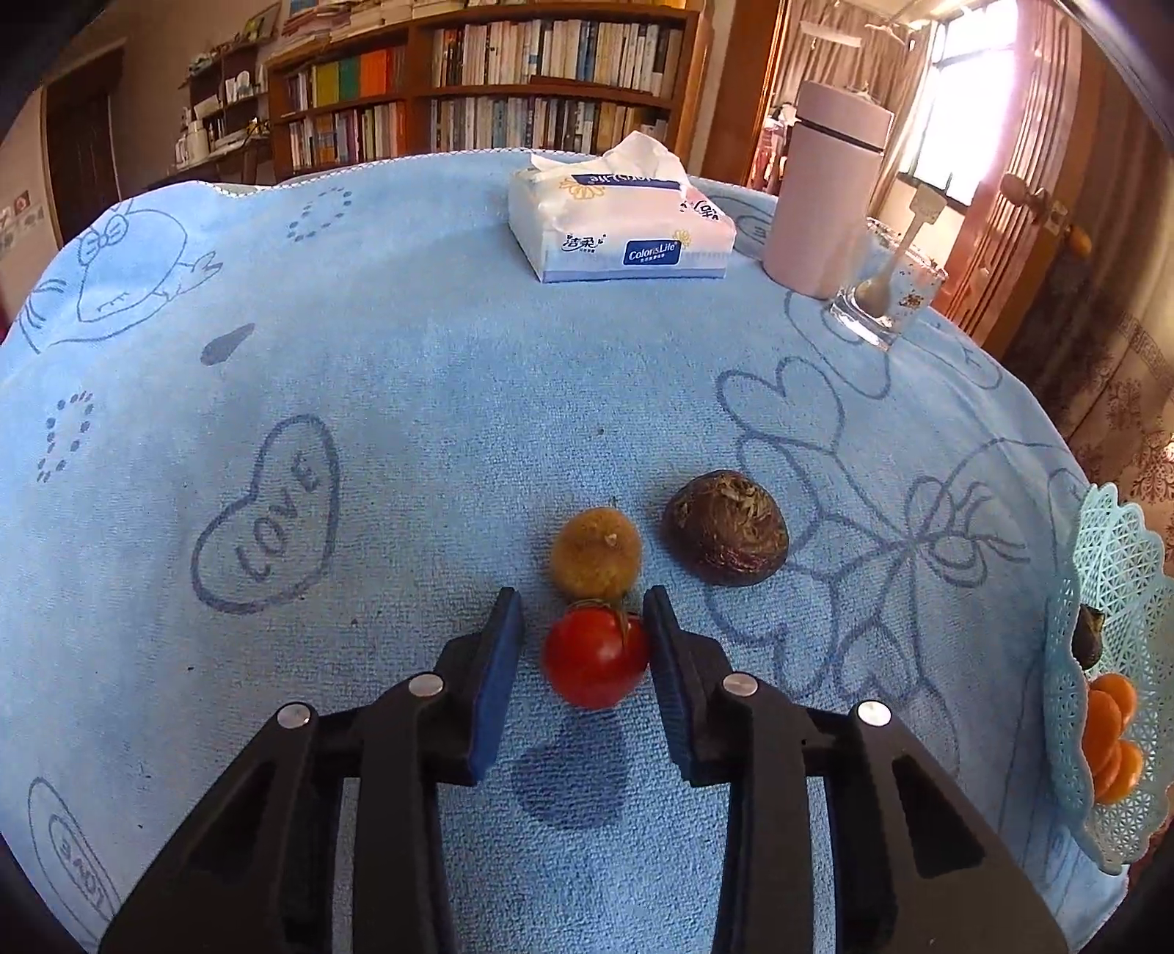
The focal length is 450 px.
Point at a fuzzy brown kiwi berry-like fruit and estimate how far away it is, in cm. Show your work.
Pixel: (596, 551)
Endpoints: (550, 551), (642, 557)
Span in pixels = √((642 - 550)² + (557 - 551)²) = 92 px
Real span ≈ 2.5 cm
Depth = focal length · real span / span in pixels = 450 · 2.5 / 92 = 12.2 cm
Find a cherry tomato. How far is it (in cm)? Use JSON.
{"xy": [596, 657], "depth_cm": 10.1}
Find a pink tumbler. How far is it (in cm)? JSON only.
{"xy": [825, 183], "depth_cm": 21.2}
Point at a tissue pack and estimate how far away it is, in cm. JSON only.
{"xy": [624, 219], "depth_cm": 21.4}
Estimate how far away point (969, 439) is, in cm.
20.5
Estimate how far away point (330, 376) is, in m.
0.167
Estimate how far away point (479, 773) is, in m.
0.064
